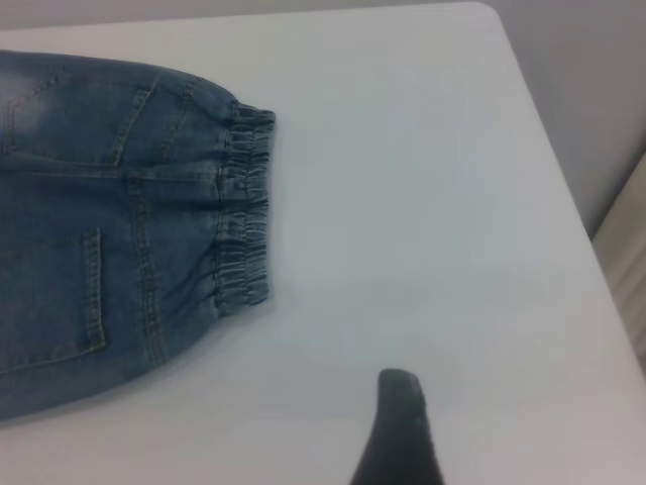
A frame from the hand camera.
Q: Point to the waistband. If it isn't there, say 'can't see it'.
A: (244, 207)
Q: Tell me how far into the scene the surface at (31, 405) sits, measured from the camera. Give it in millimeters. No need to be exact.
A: approximately 433mm
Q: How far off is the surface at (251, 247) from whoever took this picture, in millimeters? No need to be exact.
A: approximately 504mm
